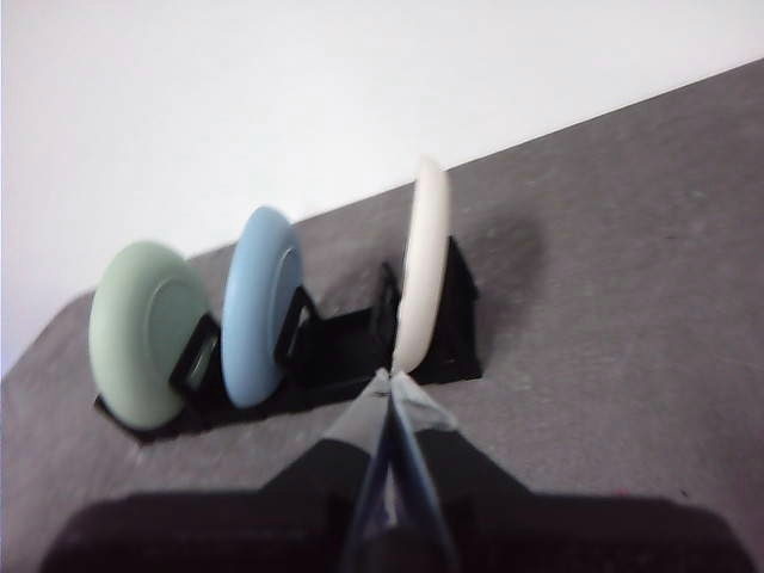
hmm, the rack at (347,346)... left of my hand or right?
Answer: Pretty sure it's left.
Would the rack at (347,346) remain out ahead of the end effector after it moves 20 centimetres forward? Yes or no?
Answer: Yes.
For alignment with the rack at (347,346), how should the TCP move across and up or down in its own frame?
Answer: Move 4.6 centimetres to the left and 19.9 centimetres down.
